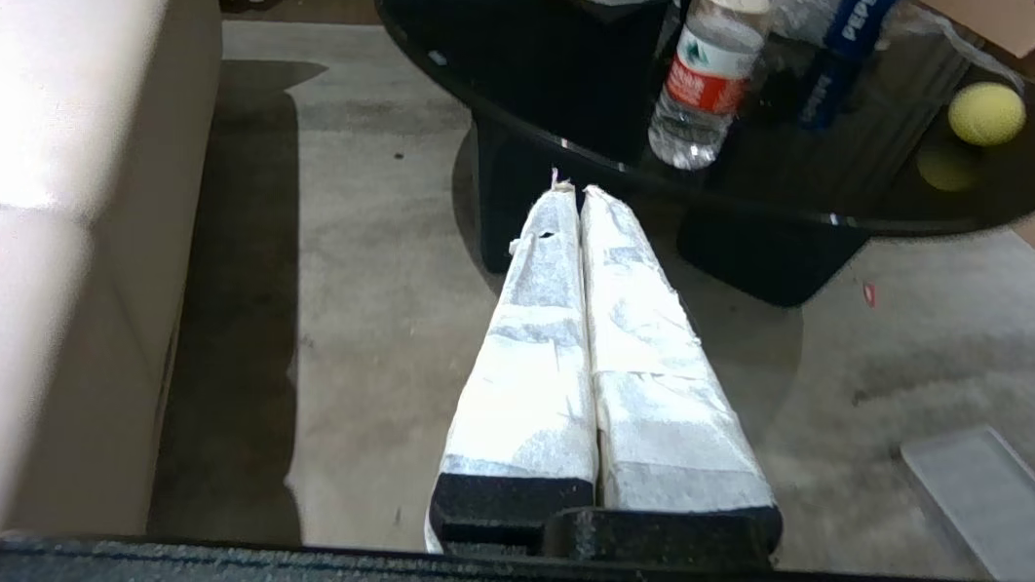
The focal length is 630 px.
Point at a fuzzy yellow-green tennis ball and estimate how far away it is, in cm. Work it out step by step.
Pixel: (986, 107)
Endpoints: (987, 83), (987, 145)
Size in the image = 145 - 83 = 62 px
Physical size ~ 6.7 cm
Depth = focal length * physical size / size in the image = 630 * 6.7 / 62 = 68.1 cm
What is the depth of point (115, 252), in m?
0.495
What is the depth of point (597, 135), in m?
0.600
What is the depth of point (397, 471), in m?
0.779
